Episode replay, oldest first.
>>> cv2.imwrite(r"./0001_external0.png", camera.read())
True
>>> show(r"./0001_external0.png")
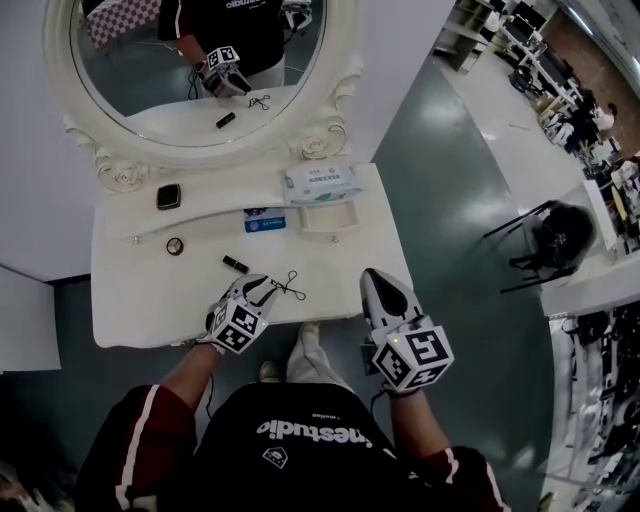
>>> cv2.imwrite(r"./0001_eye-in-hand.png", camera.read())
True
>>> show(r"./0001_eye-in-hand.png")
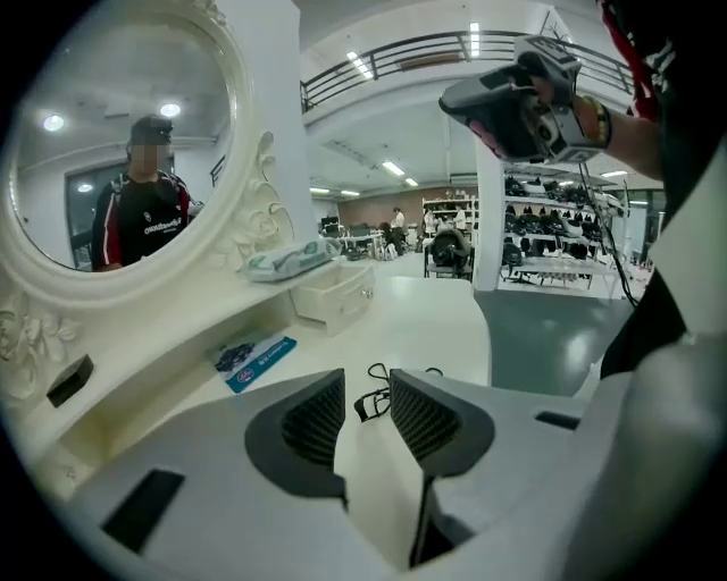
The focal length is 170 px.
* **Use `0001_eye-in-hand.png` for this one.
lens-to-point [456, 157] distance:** 315.6 centimetres
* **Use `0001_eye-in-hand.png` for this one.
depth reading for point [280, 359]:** 22.0 centimetres
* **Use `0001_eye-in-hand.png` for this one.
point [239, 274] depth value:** 28.6 centimetres
